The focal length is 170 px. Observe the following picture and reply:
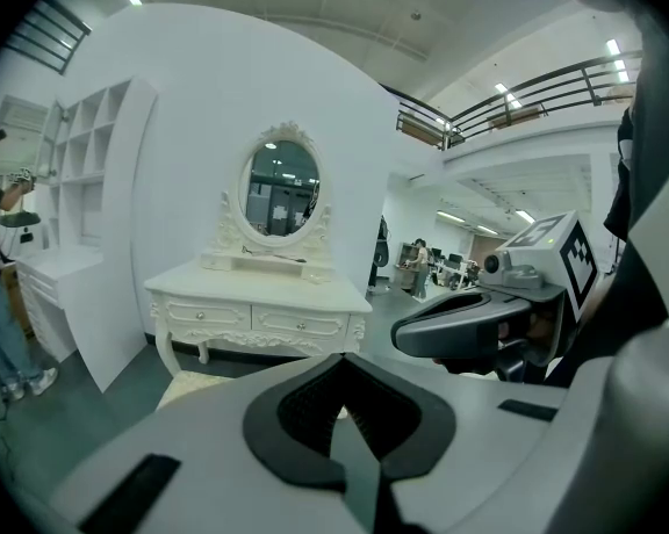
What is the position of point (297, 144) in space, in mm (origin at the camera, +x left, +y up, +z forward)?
(207, 696, 873)

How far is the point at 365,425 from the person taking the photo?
3.15 inches

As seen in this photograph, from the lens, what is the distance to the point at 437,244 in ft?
12.881

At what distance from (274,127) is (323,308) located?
0.974 meters

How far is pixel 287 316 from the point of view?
0.661m

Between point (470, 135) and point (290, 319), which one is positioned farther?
point (470, 135)

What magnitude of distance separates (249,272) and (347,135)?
0.957 metres

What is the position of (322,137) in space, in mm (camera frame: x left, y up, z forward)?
(69, 731, 863)

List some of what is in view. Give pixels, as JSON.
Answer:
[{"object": "open workspace", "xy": [434, 267]}]

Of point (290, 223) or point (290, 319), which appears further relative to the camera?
point (290, 223)

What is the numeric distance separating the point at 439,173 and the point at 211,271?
362.6 centimetres

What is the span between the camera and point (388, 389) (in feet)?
0.217

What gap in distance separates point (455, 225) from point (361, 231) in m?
4.244

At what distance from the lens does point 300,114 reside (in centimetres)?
79.8

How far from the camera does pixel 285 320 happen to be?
665 mm

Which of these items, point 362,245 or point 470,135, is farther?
point 470,135

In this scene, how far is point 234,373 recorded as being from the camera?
0.998m

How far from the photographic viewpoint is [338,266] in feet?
3.481
